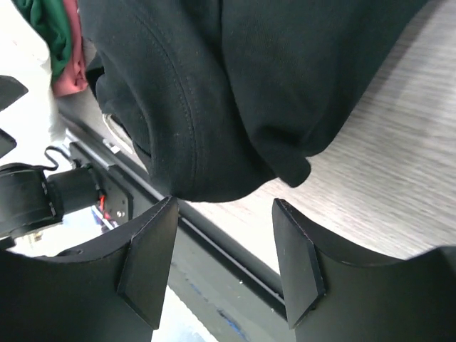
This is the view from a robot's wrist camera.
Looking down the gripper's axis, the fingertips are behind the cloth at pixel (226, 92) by 2.5 centimetres.
